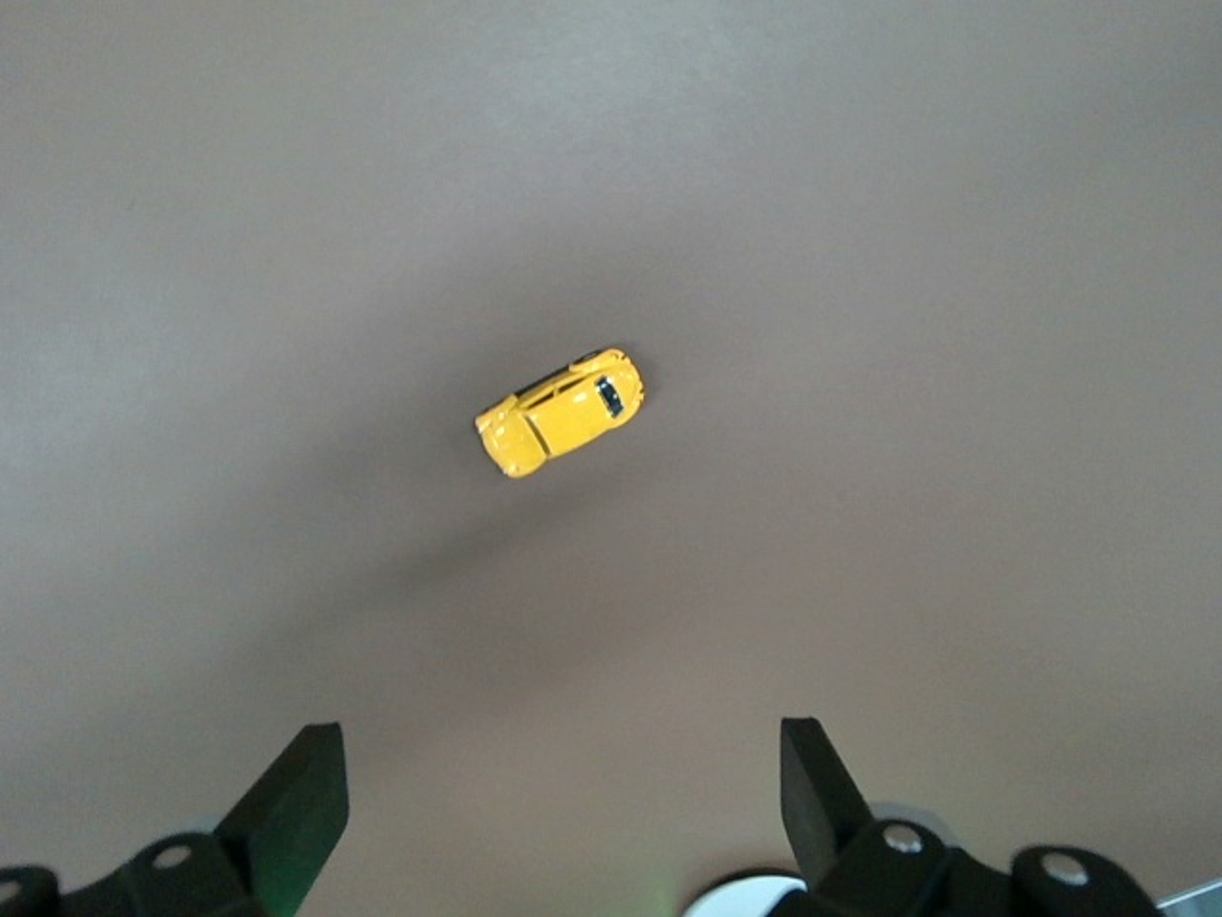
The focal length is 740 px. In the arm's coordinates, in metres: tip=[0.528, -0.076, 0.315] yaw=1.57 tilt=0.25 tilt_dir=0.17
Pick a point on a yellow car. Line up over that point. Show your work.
Yellow car: at (548, 419)
Going straight down, the gripper lands at: (569, 387)
Gap right in the picture ≈ -0.013 m
Gap up in the picture ≈ -0.019 m
Picture right, in the arm's axes = (cos(yaw), sin(yaw)) = (cos(1.57), sin(1.57)) = (0.001, 1.000)
Picture up, in the arm's axes = (-sin(yaw), cos(yaw)) = (-1.000, 0.001)
Move = gap right × picture right + gap up × picture up = -0.013 × (0.001, 1.000) + (-0.019) × (-1.000, 0.001) = (0.019, -0.013) m
New position = tip + move = (0.528, -0.076) + (0.019, -0.013) = (0.547, -0.089) m
Distance to move = √(0.019² + (-0.013)²) = 0.023 m
Already lined up (within 0.02 m)? 0.023 ≥ 0.02, so no
